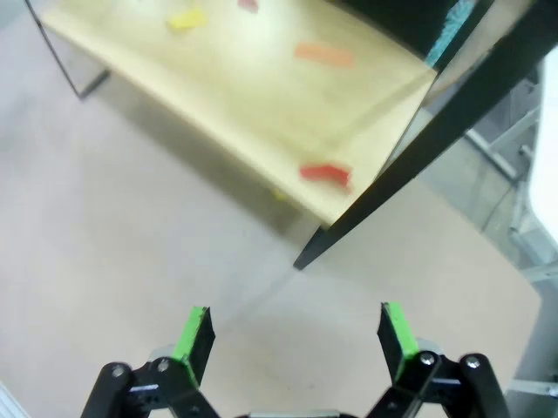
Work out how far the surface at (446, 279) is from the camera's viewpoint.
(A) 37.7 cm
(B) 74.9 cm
(A) 37.7 cm
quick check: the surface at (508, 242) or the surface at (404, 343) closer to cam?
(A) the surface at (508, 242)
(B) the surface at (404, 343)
(B) the surface at (404, 343)
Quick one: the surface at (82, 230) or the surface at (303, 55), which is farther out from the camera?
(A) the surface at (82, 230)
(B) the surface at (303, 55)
(A) the surface at (82, 230)
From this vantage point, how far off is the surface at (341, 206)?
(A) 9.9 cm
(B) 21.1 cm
(B) 21.1 cm
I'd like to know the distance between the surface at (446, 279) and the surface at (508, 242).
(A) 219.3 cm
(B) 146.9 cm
(B) 146.9 cm
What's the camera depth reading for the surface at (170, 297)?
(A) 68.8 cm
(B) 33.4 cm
(B) 33.4 cm
